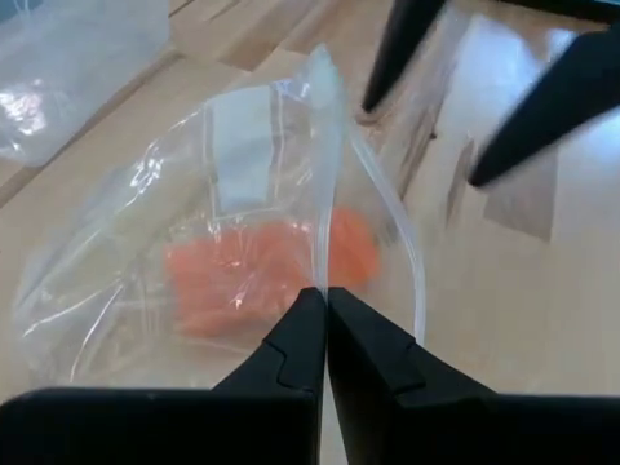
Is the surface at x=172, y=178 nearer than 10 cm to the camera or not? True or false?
False.

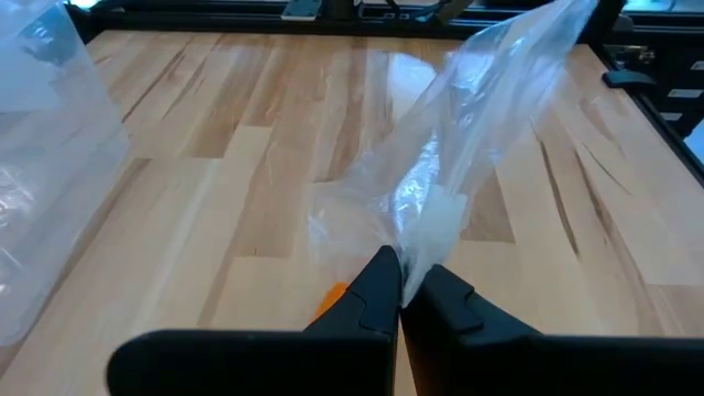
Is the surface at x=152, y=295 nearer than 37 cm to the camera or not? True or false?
True.

